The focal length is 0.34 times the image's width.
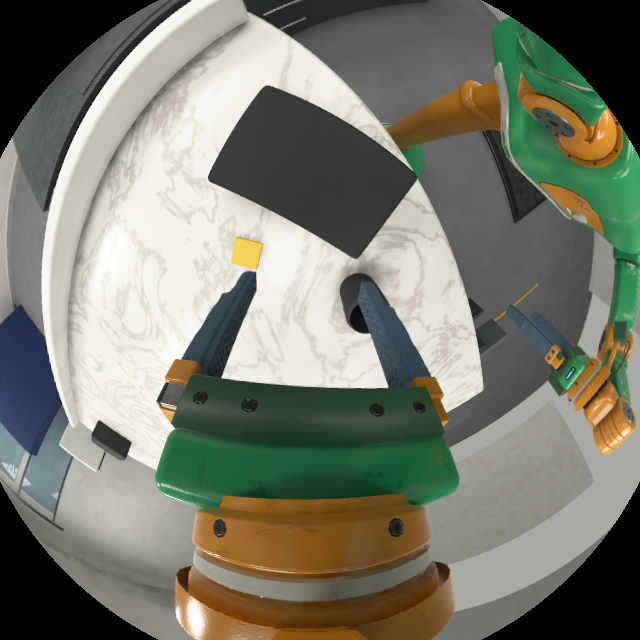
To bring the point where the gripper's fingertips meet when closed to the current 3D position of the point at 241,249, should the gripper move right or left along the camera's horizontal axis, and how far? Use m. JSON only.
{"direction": "left", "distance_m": 0.150}

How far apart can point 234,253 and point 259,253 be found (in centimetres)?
5.4

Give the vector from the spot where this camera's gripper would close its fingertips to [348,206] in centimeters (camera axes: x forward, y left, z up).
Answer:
(12.1, -5.1, 14.0)

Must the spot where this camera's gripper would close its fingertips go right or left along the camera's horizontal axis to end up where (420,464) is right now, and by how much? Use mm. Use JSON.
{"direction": "right", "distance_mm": 35}

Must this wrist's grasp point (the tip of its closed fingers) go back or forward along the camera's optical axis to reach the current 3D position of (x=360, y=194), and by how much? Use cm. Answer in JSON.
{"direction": "forward", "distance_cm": 11.0}

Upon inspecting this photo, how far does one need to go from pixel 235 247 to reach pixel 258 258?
0.054 meters

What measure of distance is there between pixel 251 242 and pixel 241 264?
5.3 centimetres

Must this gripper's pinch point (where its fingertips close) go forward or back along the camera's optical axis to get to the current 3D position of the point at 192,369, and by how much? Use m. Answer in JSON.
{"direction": "back", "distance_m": 0.096}

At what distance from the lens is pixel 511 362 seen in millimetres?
2064

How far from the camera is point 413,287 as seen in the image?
0.481 meters

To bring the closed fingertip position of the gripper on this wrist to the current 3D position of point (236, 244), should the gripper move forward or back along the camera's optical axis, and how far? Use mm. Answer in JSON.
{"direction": "forward", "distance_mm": 229}

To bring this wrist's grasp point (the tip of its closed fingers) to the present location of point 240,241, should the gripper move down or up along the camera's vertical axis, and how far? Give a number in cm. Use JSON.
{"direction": "up", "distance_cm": 13.0}

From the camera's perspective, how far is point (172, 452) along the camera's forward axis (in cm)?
3.7

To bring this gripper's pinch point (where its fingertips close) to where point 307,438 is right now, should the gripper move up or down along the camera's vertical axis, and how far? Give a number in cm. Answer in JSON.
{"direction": "down", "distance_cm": 5.7}

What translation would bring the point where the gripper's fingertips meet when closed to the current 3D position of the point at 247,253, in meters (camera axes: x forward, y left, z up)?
(0.242, 0.138, 0.108)

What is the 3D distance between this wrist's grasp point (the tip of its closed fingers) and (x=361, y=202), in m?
0.201

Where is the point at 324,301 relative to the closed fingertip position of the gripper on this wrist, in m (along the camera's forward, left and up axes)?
(0.326, -0.019, 0.015)

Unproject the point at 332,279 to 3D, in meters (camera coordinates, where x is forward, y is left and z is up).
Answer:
(0.461, -0.027, 0.088)

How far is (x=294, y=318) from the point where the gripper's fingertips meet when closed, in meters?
0.352

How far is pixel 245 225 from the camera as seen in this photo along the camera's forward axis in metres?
0.382
